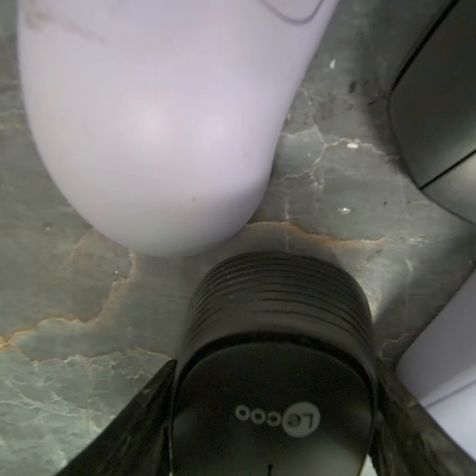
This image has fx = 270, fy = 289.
Question: How far up or down in the gripper frame must the TCP shift to be aligned with the black mouse at pixel (276, 313), in centimetres? A rough figure will do.
Answer: up: 4

